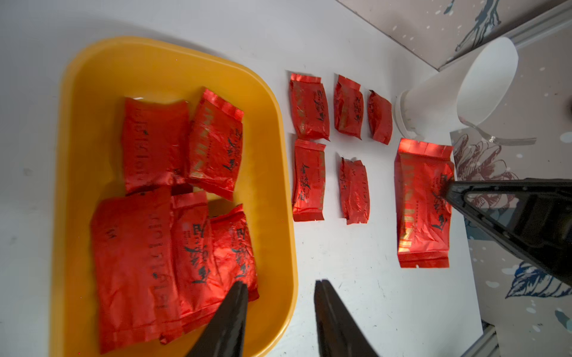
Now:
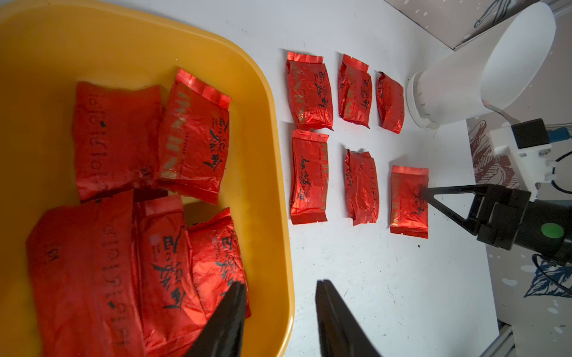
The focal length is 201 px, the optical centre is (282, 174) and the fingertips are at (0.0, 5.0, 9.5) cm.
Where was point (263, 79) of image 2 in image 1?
[272, 96]
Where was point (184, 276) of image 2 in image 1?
[209, 256]
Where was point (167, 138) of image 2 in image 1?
[195, 144]
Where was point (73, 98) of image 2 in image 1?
[123, 111]
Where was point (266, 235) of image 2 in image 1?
[272, 229]
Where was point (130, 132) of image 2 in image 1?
[165, 139]
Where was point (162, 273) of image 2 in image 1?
[191, 254]
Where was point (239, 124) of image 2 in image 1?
[251, 134]
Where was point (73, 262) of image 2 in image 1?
[126, 240]
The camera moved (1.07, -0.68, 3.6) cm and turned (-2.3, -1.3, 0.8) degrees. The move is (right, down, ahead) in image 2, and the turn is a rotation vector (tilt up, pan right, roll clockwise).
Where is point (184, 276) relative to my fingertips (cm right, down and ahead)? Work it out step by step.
Same point in image 1: (209, 256)
Lens distortion: small
With the camera's turn undone = (209, 256) rotated by (2.3, 1.3, -0.8) degrees = (216, 247)
Parallax in x = 216 - 184 = 32 px
Pixels from centre = 216 - 282 = -66 px
Depth = (focal length * move right - pixels from centre * move ahead) / parallax = (201 * 1.07 - (-66) * 3.6) / 32 = (215.07 - (-237.6)) / 32 = 452.67 / 32 = 14.1 cm
Right of the camera: about -7.0 cm
Down from the camera: about 6.8 cm
From the fingertips = (right, down, depth) - fingertips = (-7.0, 6.8, 14.1) - (0.0, 5.0, 9.5) = (-7.0, 1.8, 4.6) cm
Between the fingers? no
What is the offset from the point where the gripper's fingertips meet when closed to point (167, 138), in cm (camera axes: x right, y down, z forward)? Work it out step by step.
Same point in image 1: (195, 144)
Lens distortion: small
With the camera's turn undone = (195, 144) rotated by (2.3, 1.3, -0.8) degrees = (199, 137)
Parallax in x = 199 - 167 = 32 px
Pixels from centre = 199 - 282 = -83 px
Depth = (focal length * move right - pixels from centre * move ahead) / parallax = (201 * 1.07 - (-83) * 3.6) / 32 = (215.07 - (-298.8)) / 32 = 513.87 / 32 = 16.1 cm
Right of the camera: about -9.3 cm
Down from the camera: about -2.7 cm
From the fingertips = (right, down, depth) - fingertips = (-9.3, -2.7, 16.1) - (0.0, 5.0, 9.5) = (-9.3, -7.7, 6.6) cm
Between the fingers? no
